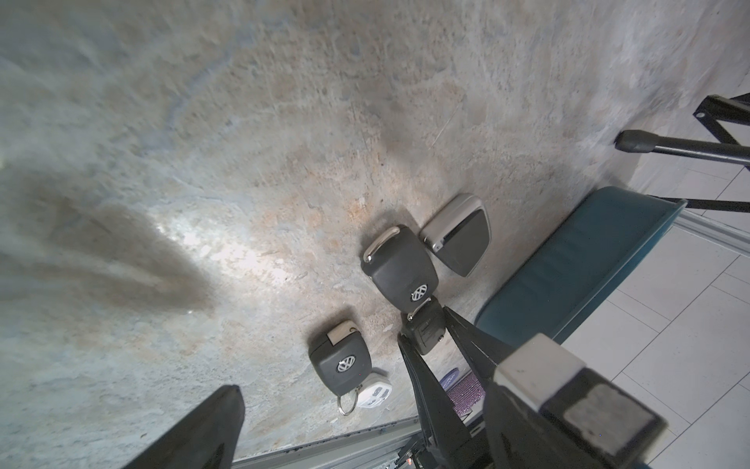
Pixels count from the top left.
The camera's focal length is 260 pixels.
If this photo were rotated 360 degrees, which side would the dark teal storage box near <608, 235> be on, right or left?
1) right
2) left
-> 1
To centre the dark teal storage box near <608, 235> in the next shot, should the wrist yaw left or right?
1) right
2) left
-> 1
